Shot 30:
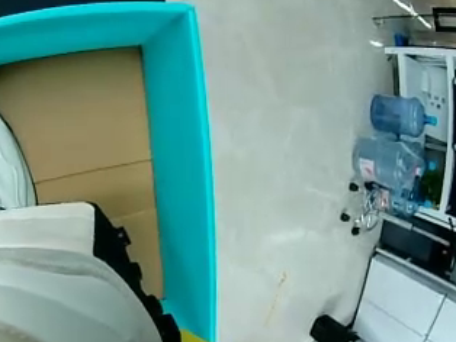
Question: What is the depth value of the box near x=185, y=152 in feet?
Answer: The box near x=185, y=152 sits about 0.9 ft away.

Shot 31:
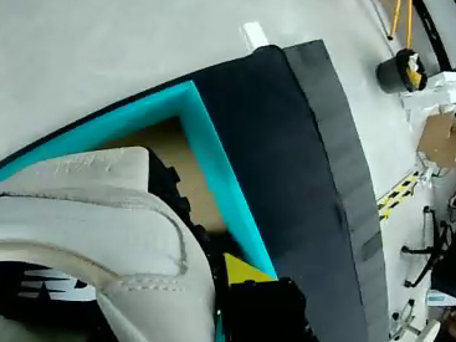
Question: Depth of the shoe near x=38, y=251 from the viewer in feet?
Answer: Maybe 0.2 ft.

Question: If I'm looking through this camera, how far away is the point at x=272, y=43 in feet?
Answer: I'd estimate 4.1 ft.

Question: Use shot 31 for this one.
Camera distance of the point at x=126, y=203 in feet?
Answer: 0.3 ft or so.

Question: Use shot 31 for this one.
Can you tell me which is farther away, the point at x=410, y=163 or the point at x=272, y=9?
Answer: It's the point at x=410, y=163.

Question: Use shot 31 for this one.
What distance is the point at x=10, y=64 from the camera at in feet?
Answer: It's about 2.9 ft away.

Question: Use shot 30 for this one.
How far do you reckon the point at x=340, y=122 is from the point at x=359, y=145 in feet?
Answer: Around 0.8 ft.

